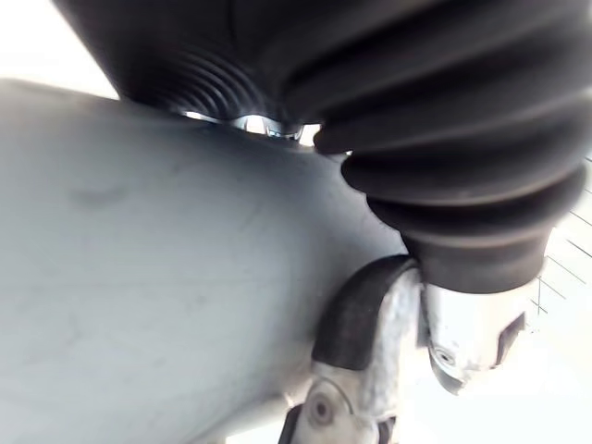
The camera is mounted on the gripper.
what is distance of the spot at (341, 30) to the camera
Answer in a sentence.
The camera is 4.2 centimeters from the spot at (341, 30).
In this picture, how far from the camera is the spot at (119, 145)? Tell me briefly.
Depth: 6.4 centimeters.
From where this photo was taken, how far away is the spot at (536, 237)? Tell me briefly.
About 6.1 centimeters from the camera.
